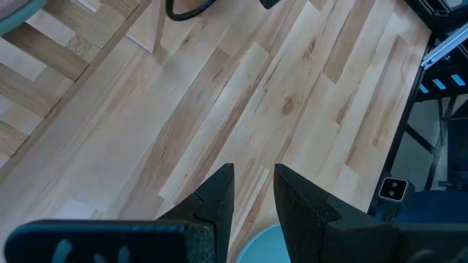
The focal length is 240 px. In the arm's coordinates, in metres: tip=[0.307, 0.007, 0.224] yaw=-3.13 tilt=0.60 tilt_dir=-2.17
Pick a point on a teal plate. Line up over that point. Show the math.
Teal plate: at (17, 18)
Going straight down, the gripper lands at: (180, 168)
Gap right in the image ≈ -0.111 m
Gap up in the image ≈ 0.076 m
Image right, in the arm's axes = (cos(yaw), sin(yaw)) = (cos(-3.13), sin(-3.13)) = (-1.000, -0.012)
Image up, in the arm's axes = (-sin(yaw), cos(yaw)) = (0.012, -1.000)
Move = gap right × image right + gap up × image up = -0.111 × (-1.000, -0.012) + 0.076 × (0.012, -1.000) = (0.112, -0.075) m
Target = tip + move = (0.307, 0.007) + (0.112, -0.075) = (0.419, -0.068) m
Length of the move = √(0.112² + (-0.075)²) = 0.135 m
Lined up before the move (within 0.02 m)? 0.135 ≥ 0.02, so no
